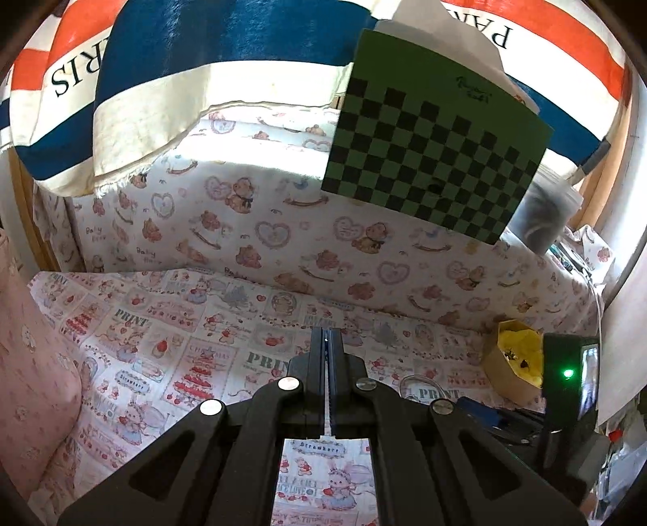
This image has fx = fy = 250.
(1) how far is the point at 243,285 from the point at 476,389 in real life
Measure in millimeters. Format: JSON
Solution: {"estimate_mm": 308}
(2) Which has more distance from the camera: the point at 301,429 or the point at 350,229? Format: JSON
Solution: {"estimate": "point at 350,229"}
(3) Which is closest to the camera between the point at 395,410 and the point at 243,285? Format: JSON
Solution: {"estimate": "point at 395,410"}
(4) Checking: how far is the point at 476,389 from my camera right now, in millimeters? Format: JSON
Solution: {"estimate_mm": 230}
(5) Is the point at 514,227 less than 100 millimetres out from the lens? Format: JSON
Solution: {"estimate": false}
